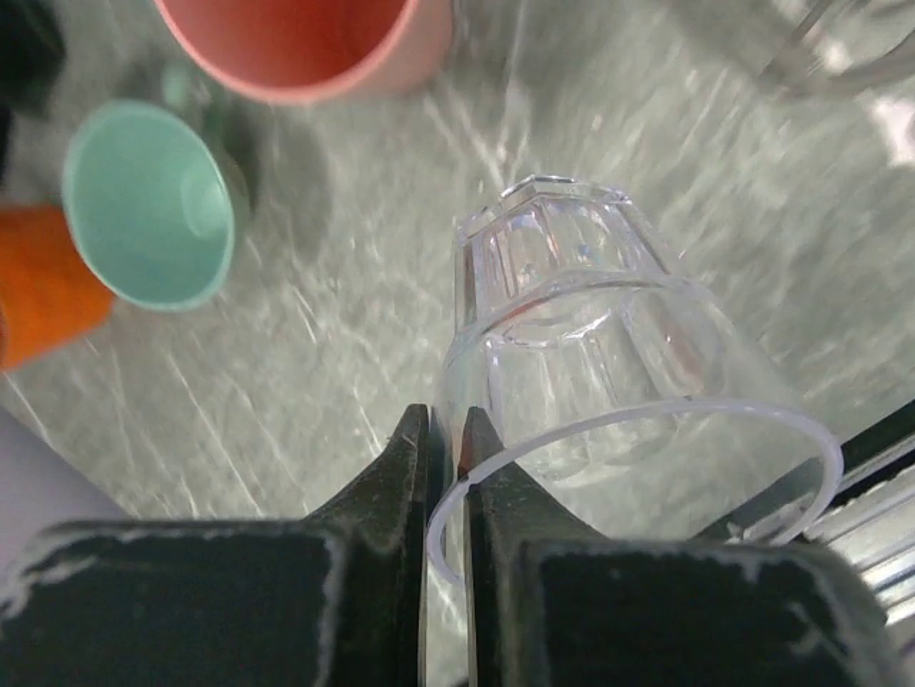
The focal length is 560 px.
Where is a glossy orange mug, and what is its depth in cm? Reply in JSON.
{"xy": [52, 299], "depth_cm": 29.5}
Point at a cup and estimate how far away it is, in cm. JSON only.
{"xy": [278, 50], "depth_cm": 21.4}
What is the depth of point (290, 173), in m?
0.308
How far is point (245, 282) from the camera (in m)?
0.334
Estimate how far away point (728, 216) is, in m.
0.282
